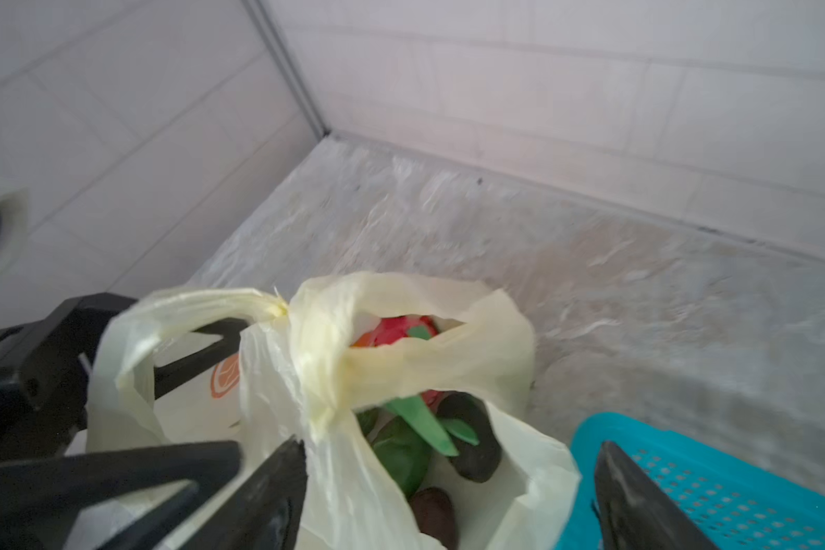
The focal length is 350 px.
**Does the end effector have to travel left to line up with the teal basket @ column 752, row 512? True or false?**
False.

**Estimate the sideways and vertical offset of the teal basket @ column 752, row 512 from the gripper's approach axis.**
You'd move 8.5 inches right and 7.5 inches down.

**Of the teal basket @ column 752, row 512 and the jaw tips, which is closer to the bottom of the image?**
The teal basket @ column 752, row 512 is closer to the bottom edge than the jaw tips.

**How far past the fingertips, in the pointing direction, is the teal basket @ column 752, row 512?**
The teal basket @ column 752, row 512: 3.5 inches.

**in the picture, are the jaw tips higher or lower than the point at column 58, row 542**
In the picture, the jaw tips appear higher than the point at column 58, row 542.

